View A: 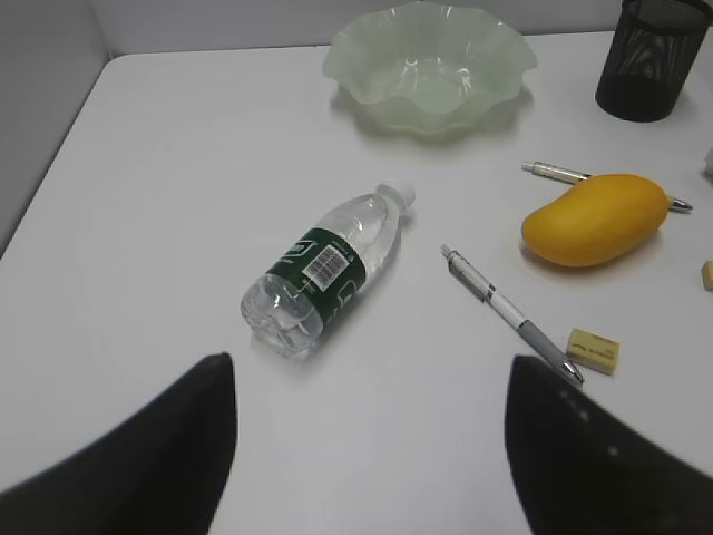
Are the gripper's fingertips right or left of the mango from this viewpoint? left
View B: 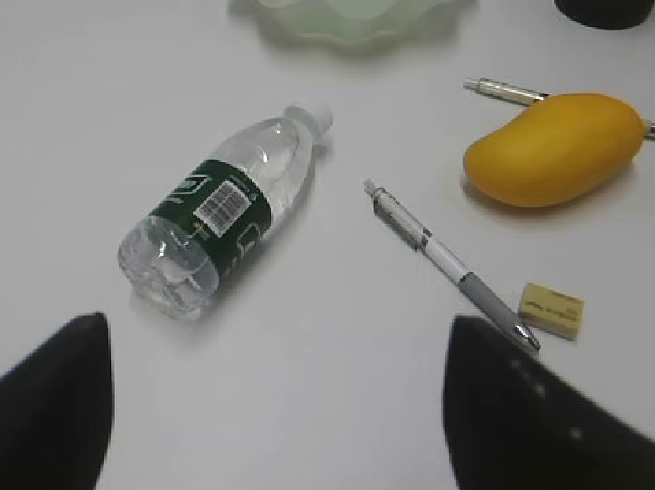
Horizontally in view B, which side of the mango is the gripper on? left
